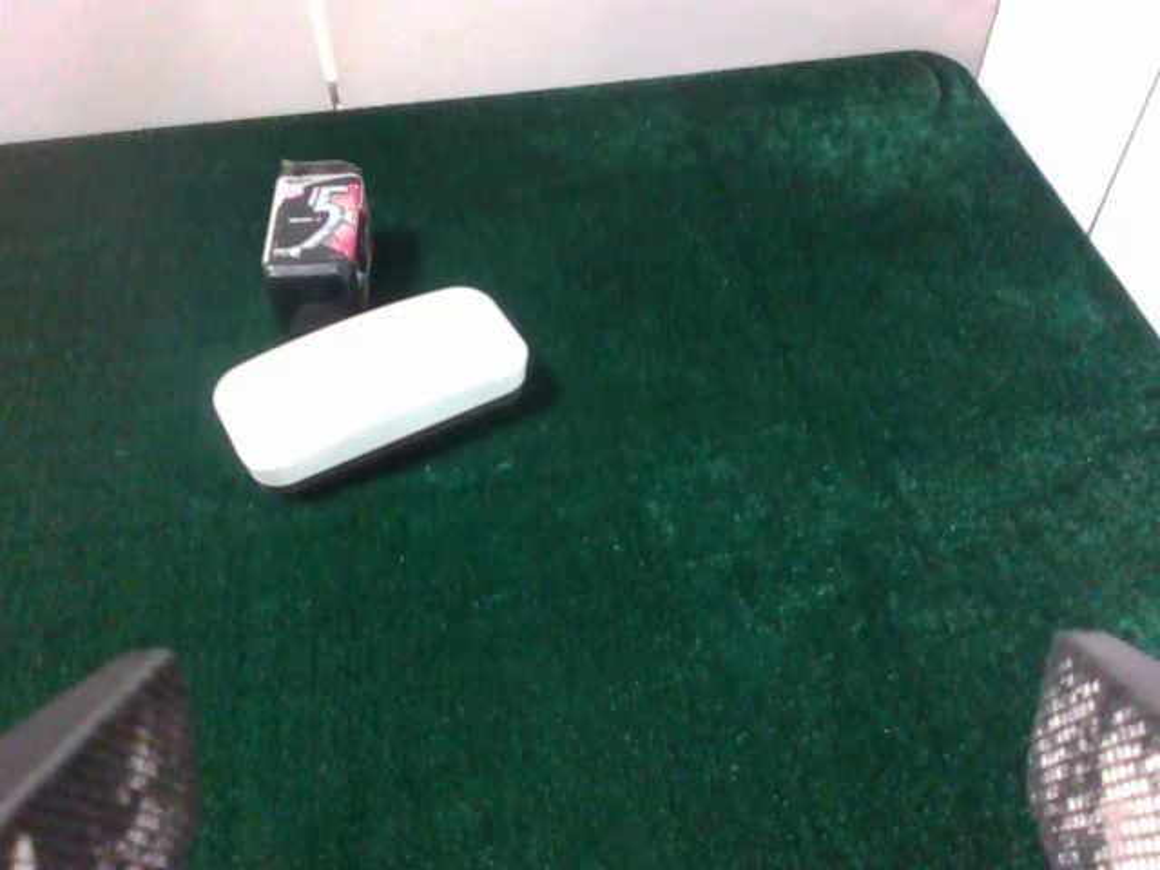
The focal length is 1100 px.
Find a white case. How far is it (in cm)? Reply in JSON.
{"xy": [388, 372], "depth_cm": 47.4}
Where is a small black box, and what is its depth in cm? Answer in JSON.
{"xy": [316, 254], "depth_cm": 50.8}
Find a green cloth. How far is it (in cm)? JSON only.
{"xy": [718, 606], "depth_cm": 43.4}
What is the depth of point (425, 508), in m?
0.463
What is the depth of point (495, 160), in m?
0.621
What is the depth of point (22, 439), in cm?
48.5
